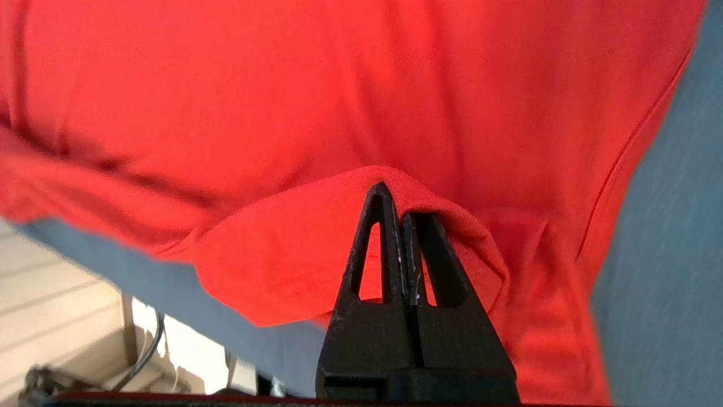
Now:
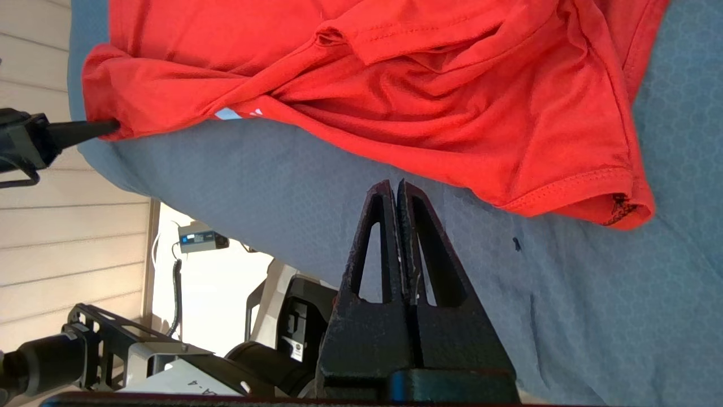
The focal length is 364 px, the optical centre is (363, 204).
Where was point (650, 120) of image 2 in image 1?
[615, 303]
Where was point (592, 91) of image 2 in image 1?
[544, 279]
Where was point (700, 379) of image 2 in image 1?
out of view
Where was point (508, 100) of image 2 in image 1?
hidden
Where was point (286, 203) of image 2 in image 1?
[217, 313]
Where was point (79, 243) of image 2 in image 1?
[41, 268]
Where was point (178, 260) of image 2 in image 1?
hidden
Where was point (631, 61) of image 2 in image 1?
[591, 237]
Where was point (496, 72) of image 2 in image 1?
hidden
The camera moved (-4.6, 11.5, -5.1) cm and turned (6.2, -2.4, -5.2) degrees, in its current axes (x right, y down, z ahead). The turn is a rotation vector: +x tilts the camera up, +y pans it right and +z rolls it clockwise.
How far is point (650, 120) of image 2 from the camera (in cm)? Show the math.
In image 1: (615, 303)
Lens distortion: small
With the camera's turn undone = (615, 303) rotated by (-6.2, 2.4, 5.2) degrees = (637, 376)
Parallax in y = 376 − 120 = 256 px
Pixels from centre = 376 − 204 = 172 px
Depth = (focal length × move down − pixels from centre × move ahead) ÷ parallax = (364 × 11.5 − 172 × (-5.1)) ÷ 256 = (4186 − (-877.2)) ÷ 256 = 5063.2 ÷ 256 = 19.8 cm
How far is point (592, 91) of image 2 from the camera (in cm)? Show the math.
In image 1: (544, 279)
Lens distortion: small
With the camera's turn undone = (544, 279) rotated by (-6.2, 2.4, 5.2) degrees = (560, 341)
Parallax in y = 341 − 91 = 250 px
Pixels from centre = 341 − 204 = 137 px
Depth = (focal length × move down − pixels from centre × move ahead) ÷ parallax = (364 × 11.5 − 137 × (-5.1)) ÷ 250 = (4186 − (-698.7)) ÷ 250 = 4884.7 ÷ 250 = 19.5 cm
